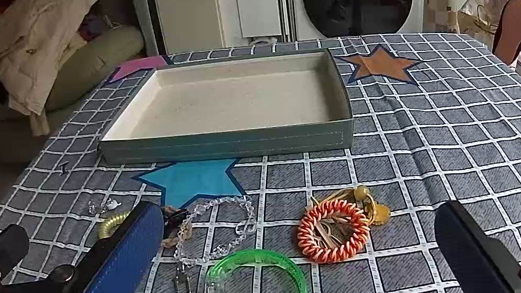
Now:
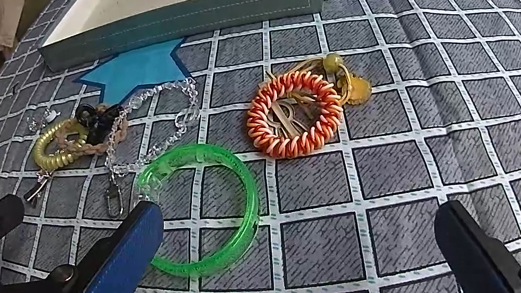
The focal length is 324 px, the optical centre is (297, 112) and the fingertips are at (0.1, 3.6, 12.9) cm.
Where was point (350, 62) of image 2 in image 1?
[374, 192]
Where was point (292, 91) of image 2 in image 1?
[332, 214]
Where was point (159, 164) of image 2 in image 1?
[224, 261]
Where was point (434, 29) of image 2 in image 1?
[439, 163]
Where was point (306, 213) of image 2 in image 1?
out of view
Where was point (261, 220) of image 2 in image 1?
out of view
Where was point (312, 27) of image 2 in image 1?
[344, 160]
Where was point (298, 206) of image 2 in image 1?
out of view
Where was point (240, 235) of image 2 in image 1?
out of view
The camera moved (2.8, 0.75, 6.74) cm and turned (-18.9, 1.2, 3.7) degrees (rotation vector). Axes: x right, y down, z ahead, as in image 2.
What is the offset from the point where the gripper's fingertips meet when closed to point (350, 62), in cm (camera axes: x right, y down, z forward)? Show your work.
Same point in image 1: (374, 192)
Lens distortion: too large to triangulate
Depth ≈ 22.4 cm
Right of the camera = (x - centre x) * depth / focal length = (350 - 297) * 22.4 / 324 = 3.7 cm
Down from the camera = (y - centre y) * depth / focal length = (62 - 112) * 22.4 / 324 = -3.5 cm
Offset = (right, down, depth) - fingertips = (3.7, -3.5, 22.4) - (0.1, 3.6, 12.9) = (3.6, -7.1, 9.5) cm
Between the fingers? no
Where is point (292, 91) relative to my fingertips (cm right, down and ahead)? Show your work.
Same point in image 1: (332, 214)
Lens distortion: small
Without the rotation = (332, 214) rotated by (18.9, -1.2, -3.7) degrees = (327, 102)
Shift in x = 327 - 292 = 35 px
Pixels from centre = 327 - 297 = 30 px
Depth = (focal length * move right - pixels from centre * move ahead) / shift = (324 * 2.8 - 30 * 6.74) / 35 = (907.2 - 202.2) / 35 = 705 / 35 = 20.1 cm
Right of the camera = (x - centre x) * depth / focal length = (292 - 297) * 20.1 / 324 = -0.3 cm
Down from the camera = (y - centre y) * depth / focal length = (91 - 112) * 20.1 / 324 = -1.3 cm
Offset = (right, down, depth) - fingertips = (-0.3, -1.3, 20.1) - (0.1, 3.6, 12.9) = (-0.4, -4.9, 7.2) cm
Between the fingers? no
